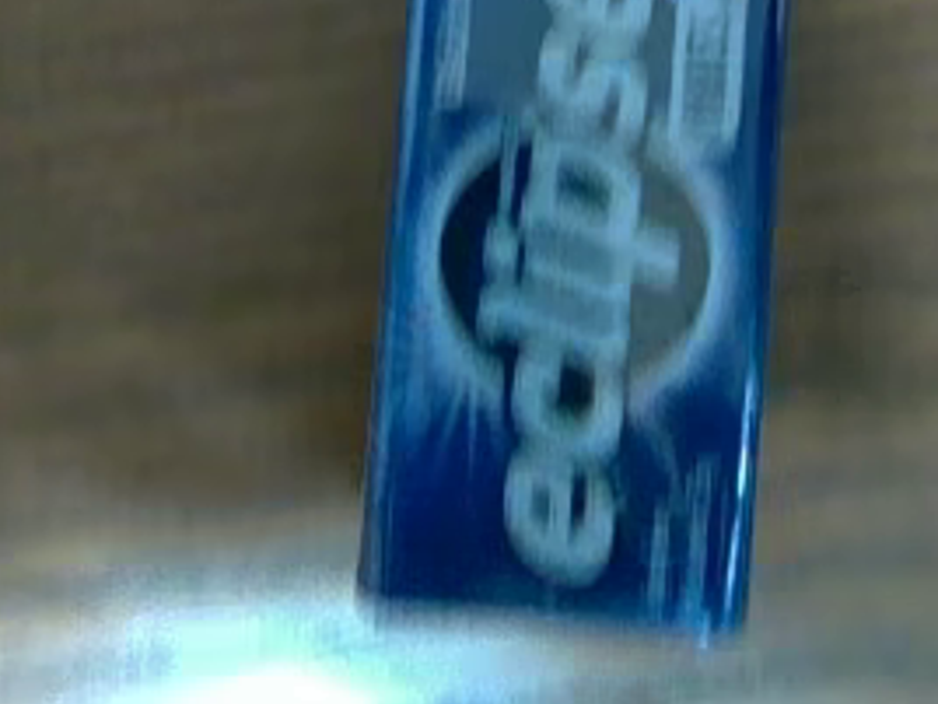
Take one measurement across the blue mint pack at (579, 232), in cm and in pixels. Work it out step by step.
Physical size ≈ 3.7 cm
Edges: (392, 217), (769, 249)
Size in the image = sqrt((769 - 392)^2 + (249 - 217)^2) = 378 px
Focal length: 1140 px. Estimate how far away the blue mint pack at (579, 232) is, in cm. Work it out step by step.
Depth = focal length * physical size / size in the image = 1140 * 3.7 / 378 = 11.2 cm
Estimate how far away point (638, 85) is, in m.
0.112
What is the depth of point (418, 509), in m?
0.111
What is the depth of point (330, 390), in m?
0.133
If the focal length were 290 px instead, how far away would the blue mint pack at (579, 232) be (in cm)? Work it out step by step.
Depth = focal length * physical size / size in the image = 290 * 3.7 / 378 = 2.8 cm
